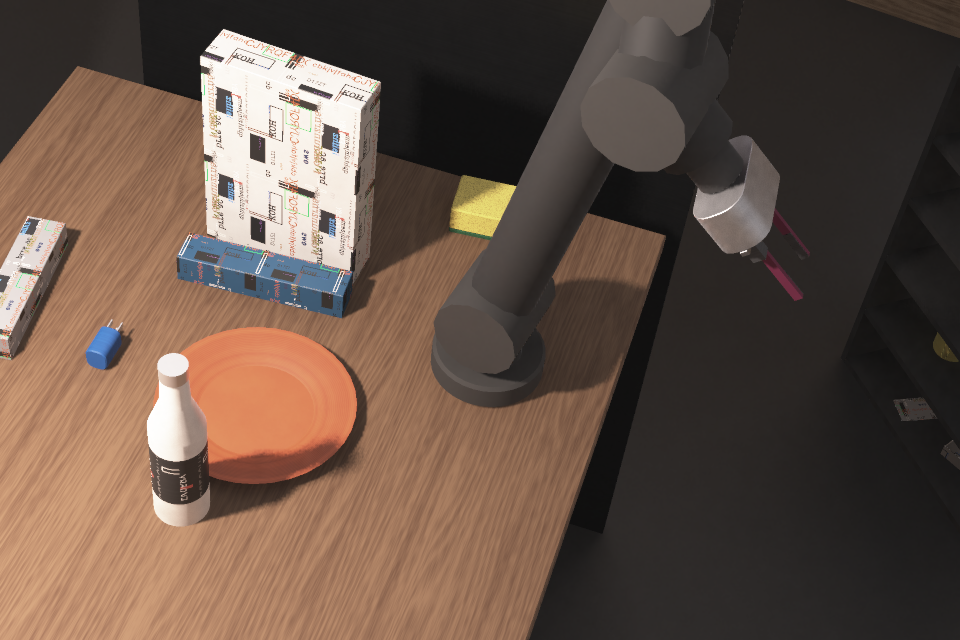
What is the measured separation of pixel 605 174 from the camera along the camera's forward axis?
1637 millimetres

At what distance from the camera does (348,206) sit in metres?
1.903

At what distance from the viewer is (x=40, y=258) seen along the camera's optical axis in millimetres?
1933

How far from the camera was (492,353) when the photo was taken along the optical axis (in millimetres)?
1830

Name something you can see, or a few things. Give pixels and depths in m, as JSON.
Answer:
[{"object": "bottle", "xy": [178, 447], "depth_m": 1.643}]

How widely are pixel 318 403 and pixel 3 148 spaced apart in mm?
1862

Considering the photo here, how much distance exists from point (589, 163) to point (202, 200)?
0.657 metres

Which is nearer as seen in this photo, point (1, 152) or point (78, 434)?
point (78, 434)

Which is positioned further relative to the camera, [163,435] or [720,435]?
[720,435]

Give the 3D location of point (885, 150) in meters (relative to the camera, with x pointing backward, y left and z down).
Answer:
(-3.746, -0.929, -0.388)

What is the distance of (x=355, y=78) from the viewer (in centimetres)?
182.6

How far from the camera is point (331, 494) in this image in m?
1.791

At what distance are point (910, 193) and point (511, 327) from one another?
138.5cm

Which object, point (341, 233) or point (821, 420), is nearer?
point (341, 233)

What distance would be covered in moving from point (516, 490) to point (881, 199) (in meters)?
2.054

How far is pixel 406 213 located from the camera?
209.7 cm

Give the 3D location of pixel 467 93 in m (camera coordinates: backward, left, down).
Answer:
(-2.324, 0.018, -0.322)

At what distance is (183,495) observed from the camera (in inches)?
67.07
